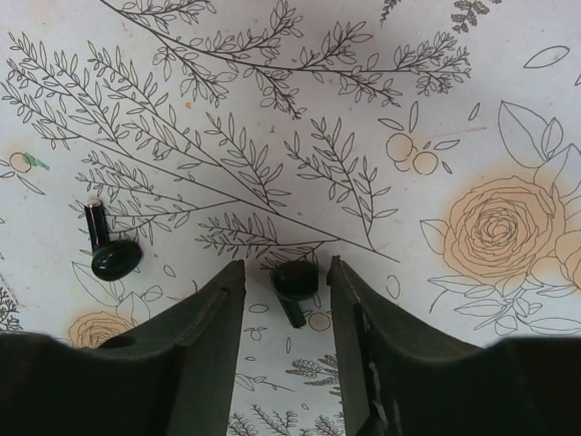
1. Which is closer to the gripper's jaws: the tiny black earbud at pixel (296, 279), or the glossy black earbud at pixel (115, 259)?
The tiny black earbud.
